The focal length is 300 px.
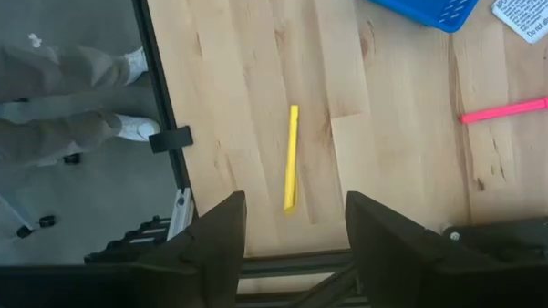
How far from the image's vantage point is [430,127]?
33.2 cm

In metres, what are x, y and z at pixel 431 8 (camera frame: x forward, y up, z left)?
(0.309, 0.153, -0.165)

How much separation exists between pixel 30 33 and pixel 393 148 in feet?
5.28

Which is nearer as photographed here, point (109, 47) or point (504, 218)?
point (504, 218)

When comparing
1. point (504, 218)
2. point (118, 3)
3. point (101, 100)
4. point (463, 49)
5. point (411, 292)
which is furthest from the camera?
point (101, 100)

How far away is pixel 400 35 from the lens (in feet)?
1.05

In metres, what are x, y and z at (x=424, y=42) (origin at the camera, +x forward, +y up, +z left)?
(0.318, 0.120, -0.162)

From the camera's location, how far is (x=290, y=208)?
14.69 inches

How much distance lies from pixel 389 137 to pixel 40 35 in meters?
1.56

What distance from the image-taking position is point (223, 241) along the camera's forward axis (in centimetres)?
7.1

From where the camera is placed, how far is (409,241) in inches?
2.69

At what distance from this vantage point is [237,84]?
365 millimetres

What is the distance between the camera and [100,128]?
116.9 cm

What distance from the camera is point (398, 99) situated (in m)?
0.33

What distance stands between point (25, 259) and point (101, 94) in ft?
3.57

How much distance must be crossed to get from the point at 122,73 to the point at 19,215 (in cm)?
107.2

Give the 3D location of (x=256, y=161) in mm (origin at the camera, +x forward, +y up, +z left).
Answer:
(378, -10, 22)

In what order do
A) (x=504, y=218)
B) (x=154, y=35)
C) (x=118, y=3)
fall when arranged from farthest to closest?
(x=118, y=3) > (x=154, y=35) > (x=504, y=218)

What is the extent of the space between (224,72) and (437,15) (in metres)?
0.24

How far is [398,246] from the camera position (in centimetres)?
7.1

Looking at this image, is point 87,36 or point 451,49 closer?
point 451,49

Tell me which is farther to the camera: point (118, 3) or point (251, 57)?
point (118, 3)

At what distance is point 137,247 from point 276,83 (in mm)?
361
